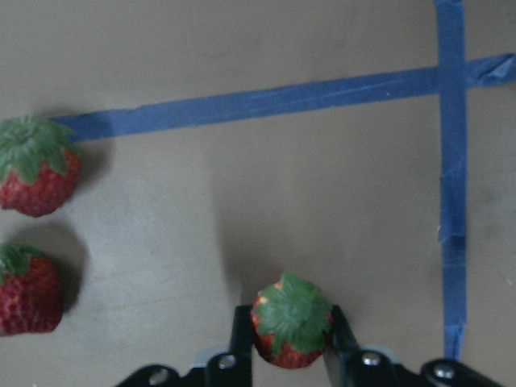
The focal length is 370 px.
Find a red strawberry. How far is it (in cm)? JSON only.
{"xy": [31, 297], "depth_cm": 13.0}
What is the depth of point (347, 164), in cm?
14.5
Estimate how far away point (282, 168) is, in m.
0.145
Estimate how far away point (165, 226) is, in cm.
14.8
